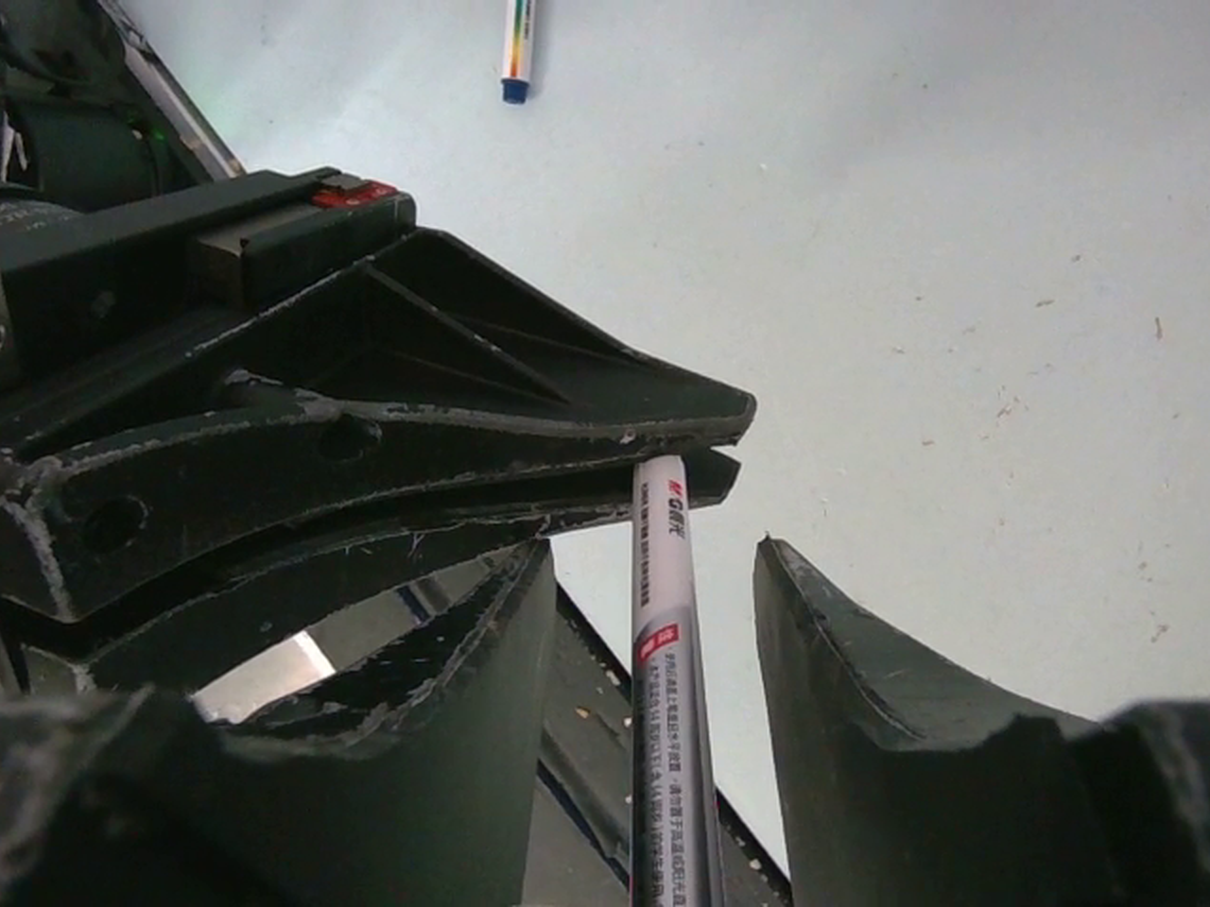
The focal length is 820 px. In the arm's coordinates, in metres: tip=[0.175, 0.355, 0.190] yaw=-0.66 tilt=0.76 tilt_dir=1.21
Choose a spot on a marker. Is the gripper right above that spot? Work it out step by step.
Marker: at (515, 38)
Spot straight below the gripper: (656, 550)
Offset right in the image ≈ -0.099 m
Offset up in the image ≈ 0.146 m
Image right, in the arm's axes = (cos(yaw), sin(yaw)) = (cos(-0.66), sin(-0.66)) = (0.790, -0.613)
Image up, in the arm's axes = (-sin(yaw), cos(yaw)) = (0.613, 0.790)
Move = offset right × image right + offset up × image up = -0.099 × (0.790, -0.613) + 0.146 × (0.613, 0.790) = (0.011, 0.176) m
Target = tip + move = (0.175, 0.355) + (0.011, 0.176) = (0.186, 0.531) m
Distance to move = √(0.011² + 0.176²) = 0.176 m
Lined up (within 0.02 m)? 0.176 ≥ 0.02, so no
